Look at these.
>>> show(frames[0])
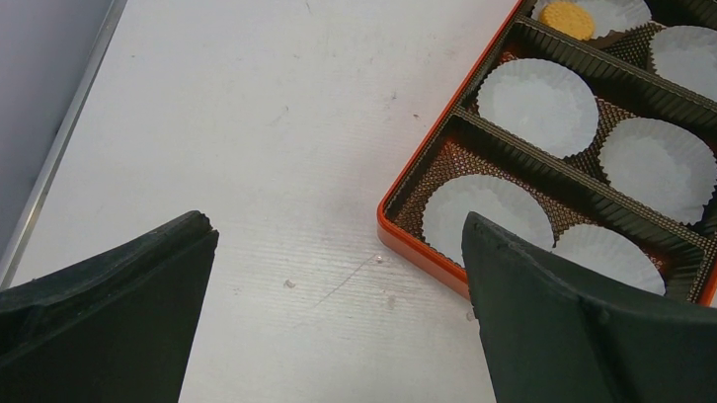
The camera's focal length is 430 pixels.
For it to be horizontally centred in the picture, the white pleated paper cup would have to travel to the left.
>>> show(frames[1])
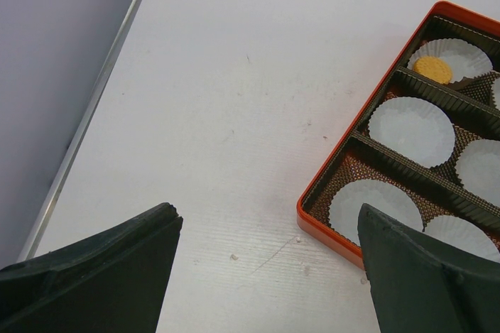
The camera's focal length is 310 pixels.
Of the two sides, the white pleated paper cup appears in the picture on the right.
